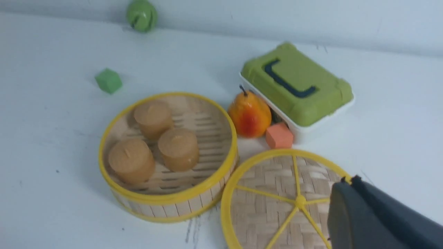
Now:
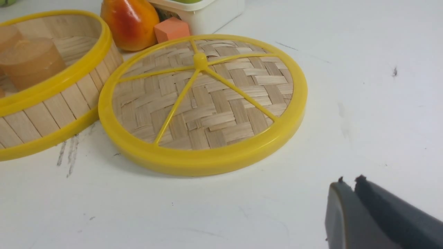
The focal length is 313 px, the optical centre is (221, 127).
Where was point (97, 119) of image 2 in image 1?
[214, 207]
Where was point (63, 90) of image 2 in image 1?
[201, 193]
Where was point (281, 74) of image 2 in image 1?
hidden
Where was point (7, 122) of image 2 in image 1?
[162, 207]
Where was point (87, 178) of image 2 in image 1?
out of view
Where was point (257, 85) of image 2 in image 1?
hidden
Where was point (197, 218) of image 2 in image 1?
out of view
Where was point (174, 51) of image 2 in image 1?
[280, 172]
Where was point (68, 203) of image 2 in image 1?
out of view
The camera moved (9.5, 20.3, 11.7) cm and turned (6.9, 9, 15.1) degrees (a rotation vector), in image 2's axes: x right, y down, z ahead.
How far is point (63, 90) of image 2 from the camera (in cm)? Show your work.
Match in image 1: (201, 193)
Lens distortion: small
With the camera's turn undone = (201, 193) rotated by (-6.9, -9, -15.1) degrees = (174, 245)
Disparity in y = 245 - 90 = 155 px
Pixels from centre = 245 - 127 = 118 px
Depth = (focal length * move down - pixels from centre * move ahead) / disparity = (313 * 20.3 - 118 * 11.7) / 155 = (6353.9 - 1380.6) / 155 = 4973.3 / 155 = 32.1 cm
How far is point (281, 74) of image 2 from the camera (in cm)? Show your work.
Match in image 1: hidden, so can't triangulate
Depth by eye ~ 33.3 cm
